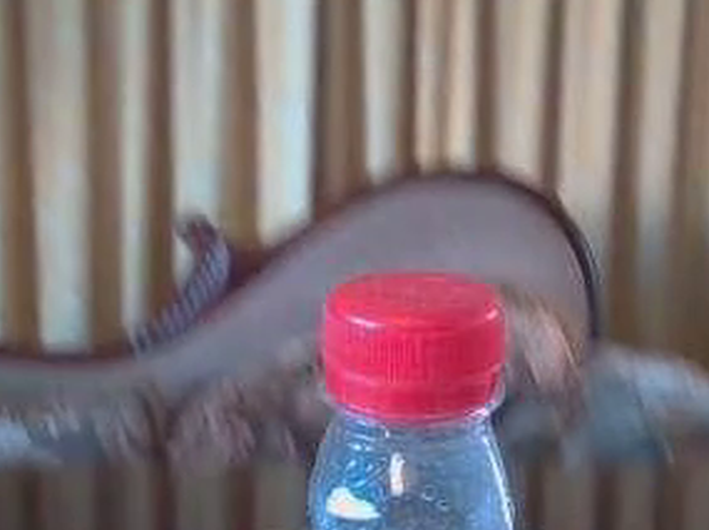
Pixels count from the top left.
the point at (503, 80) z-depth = 2527mm
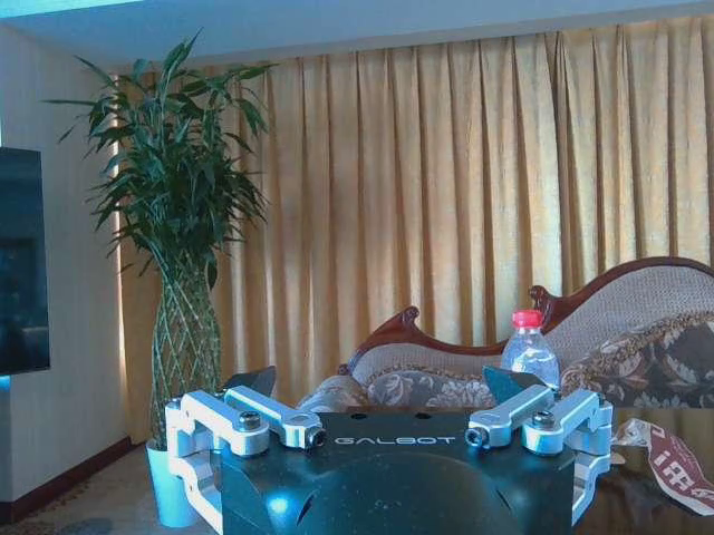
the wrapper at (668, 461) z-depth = 513mm
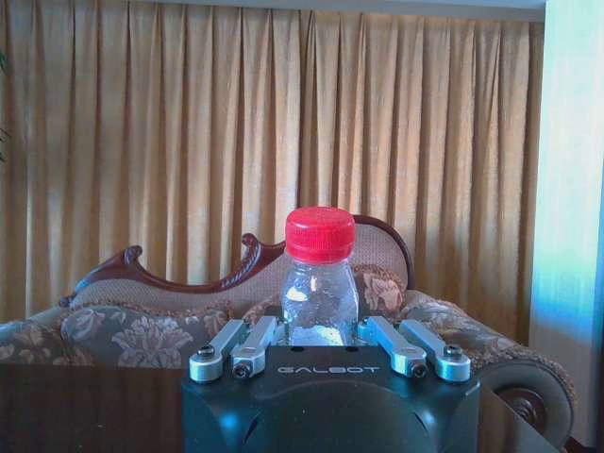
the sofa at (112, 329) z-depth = 1504mm
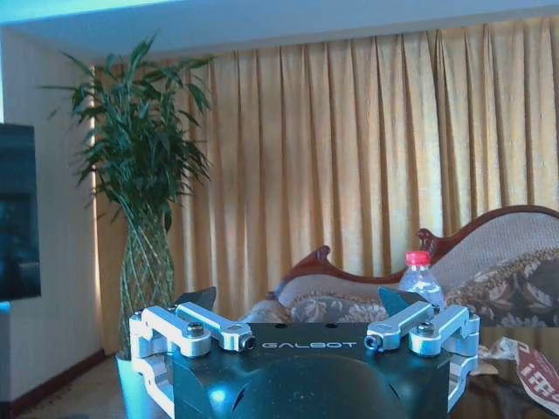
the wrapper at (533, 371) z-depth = 503mm
